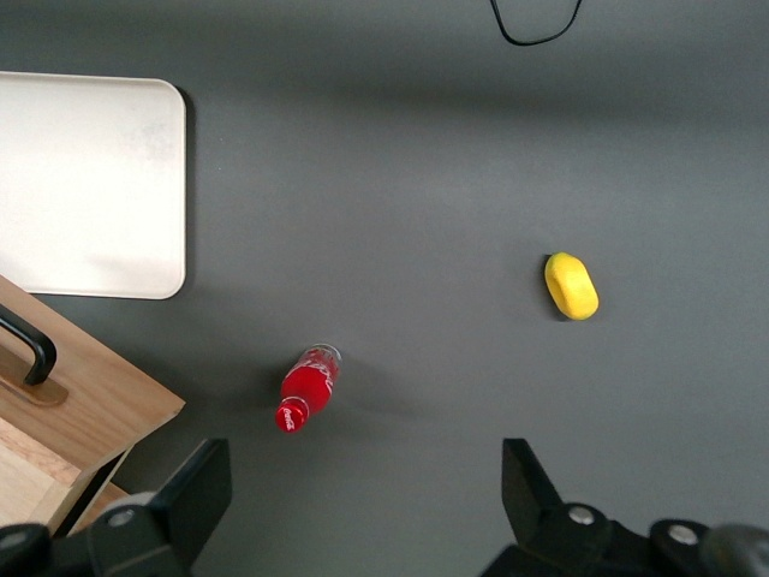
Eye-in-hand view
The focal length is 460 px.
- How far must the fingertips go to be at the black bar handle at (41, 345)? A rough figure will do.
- The gap is 30 centimetres.
